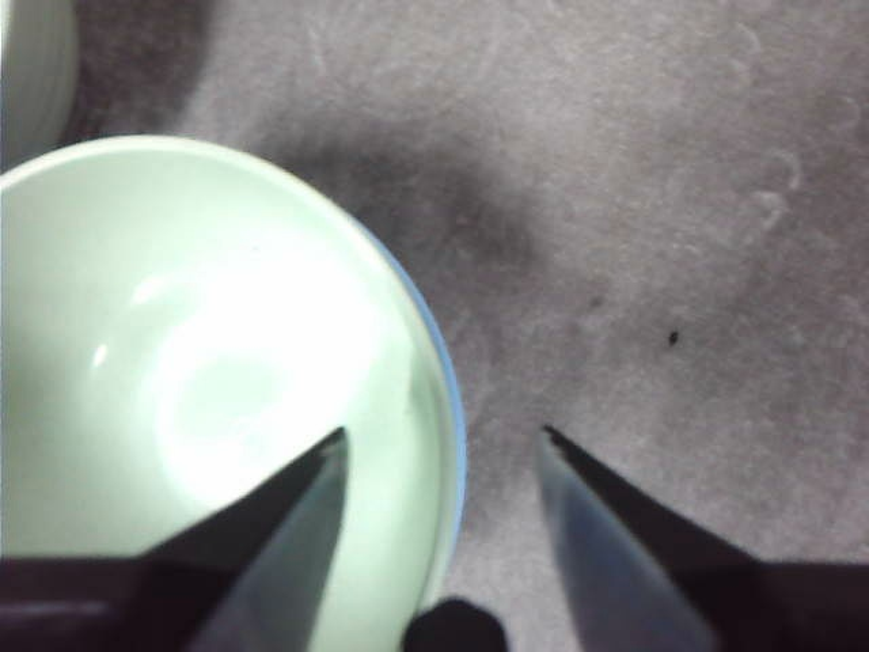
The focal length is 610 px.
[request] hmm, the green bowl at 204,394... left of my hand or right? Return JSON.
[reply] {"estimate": "left"}
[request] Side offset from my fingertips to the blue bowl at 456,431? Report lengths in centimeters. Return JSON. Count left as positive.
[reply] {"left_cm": -0.3}
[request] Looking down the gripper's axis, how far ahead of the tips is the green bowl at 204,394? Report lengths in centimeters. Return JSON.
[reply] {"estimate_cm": 5.3}
